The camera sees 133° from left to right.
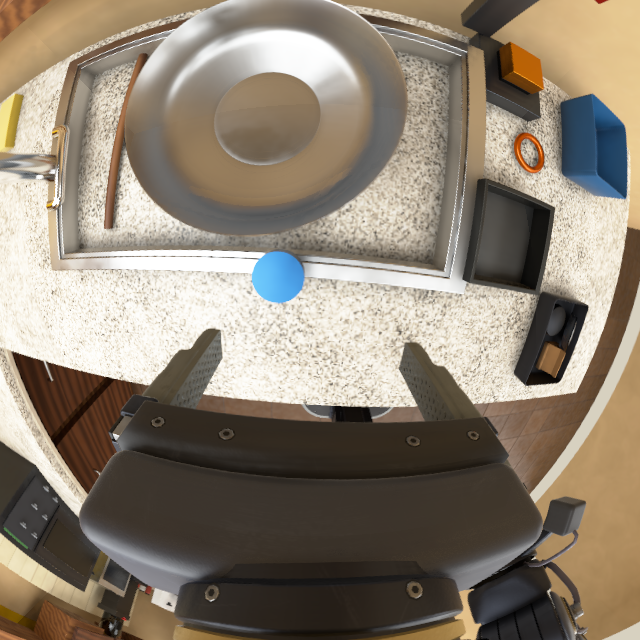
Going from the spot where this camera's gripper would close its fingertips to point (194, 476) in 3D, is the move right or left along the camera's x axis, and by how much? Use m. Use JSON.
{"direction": "left", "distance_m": 0.024}

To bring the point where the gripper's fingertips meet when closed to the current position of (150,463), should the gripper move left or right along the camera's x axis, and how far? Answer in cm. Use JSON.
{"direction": "left", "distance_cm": 3.6}

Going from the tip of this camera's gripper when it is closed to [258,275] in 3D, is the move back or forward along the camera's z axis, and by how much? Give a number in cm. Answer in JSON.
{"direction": "forward", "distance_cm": 14.0}

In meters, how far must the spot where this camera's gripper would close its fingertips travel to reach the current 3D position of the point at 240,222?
0.195

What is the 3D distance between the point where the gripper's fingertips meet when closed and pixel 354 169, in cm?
23.3

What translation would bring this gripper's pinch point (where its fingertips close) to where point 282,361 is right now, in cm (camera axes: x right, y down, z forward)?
(-5.5, 4.7, 26.2)

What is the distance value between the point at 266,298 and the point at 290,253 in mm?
59

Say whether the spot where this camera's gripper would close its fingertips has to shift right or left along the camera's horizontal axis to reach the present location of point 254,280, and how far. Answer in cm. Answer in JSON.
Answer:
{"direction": "left", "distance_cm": 7.0}

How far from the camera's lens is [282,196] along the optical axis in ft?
1.020

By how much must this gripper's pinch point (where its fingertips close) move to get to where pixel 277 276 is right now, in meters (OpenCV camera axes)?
(-0.044, -0.067, 0.141)

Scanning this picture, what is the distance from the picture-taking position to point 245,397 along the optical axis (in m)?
0.450

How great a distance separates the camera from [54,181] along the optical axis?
0.757 feet

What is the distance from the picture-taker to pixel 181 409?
0.232 ft

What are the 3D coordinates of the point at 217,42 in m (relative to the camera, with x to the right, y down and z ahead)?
(-0.134, -0.362, 0.208)

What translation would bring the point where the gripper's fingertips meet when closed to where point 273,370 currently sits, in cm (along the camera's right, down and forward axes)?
(-7.0, 6.2, 26.8)

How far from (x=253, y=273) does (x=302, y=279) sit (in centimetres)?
5.6

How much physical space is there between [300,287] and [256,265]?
5.6 centimetres

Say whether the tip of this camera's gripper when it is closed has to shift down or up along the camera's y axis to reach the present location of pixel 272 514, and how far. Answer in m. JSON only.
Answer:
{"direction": "down", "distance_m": 0.020}

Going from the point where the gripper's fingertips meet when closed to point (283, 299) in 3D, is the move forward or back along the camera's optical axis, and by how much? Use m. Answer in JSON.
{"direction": "forward", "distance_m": 0.151}

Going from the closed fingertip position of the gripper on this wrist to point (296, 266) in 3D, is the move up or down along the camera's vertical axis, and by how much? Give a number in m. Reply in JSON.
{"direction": "up", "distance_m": 0.078}
